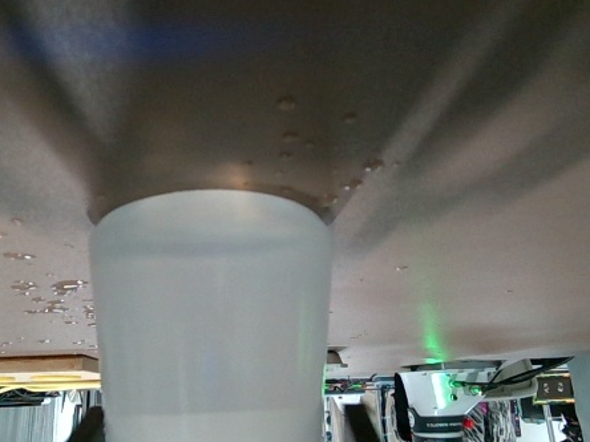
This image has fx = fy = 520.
> Give me the range from the camera to pixel <65, 360>.
0.519 meters
> Give me the range from the camera to pixel <164, 329>.
0.116 meters
> Give me the range from the camera to pixel <225, 276>.
0.120 meters
> Give me the range from the camera to pixel <98, 179>.
0.116 meters
> Give me the range from the camera to pixel <148, 335>.
0.117 meters
> Give me the range from the camera to pixel <387, 195>.
0.139 meters
> Is the gap between the camera and pixel <283, 256> smaller than 0.09 meters? Answer yes or no.
no
> What's the straight distance from pixel <387, 195> over to pixel <148, 335>?
0.071 meters
